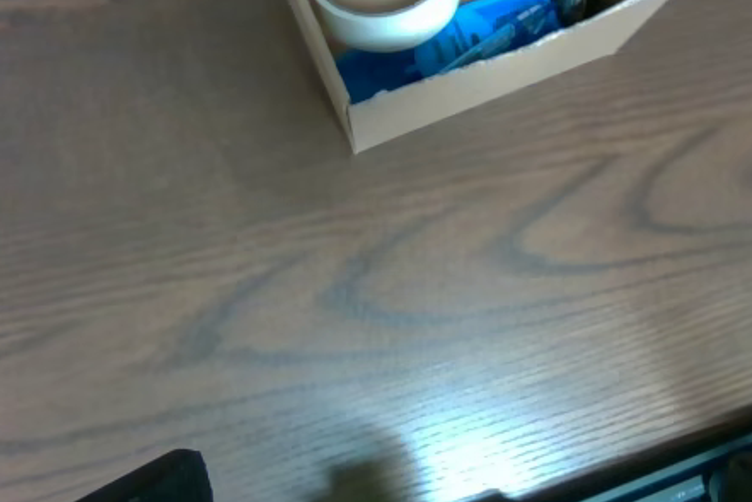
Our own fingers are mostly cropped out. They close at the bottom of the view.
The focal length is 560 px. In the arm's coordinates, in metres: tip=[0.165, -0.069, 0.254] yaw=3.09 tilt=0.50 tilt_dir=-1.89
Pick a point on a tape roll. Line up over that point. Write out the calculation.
Tape roll: at (389, 31)
Spot straight below the gripper: (397, 351)
Gap right in the image ~ -0.009 m
Gap up in the image ~ 0.186 m
Image right, in the arm's axes = (cos(yaw), sin(yaw)) = (cos(3.09), sin(3.09)) = (-0.999, 0.052)
Image up, in the arm's axes = (-sin(yaw), cos(yaw)) = (-0.052, -0.999)
Move = gap right * image right + gap up * image up = -0.009 * (-0.999, 0.052) + 0.186 * (-0.052, -0.999) = (-0.001, -0.186) m
New position = tip + move = (0.165, -0.069) + (-0.001, -0.186) = (0.164, -0.255) m
Length of the move = sqrt((-0.001)**2 + (-0.186)**2) = 0.186 m
Lined up already (within 0.02 m)? 0.186 >= 0.02, so no
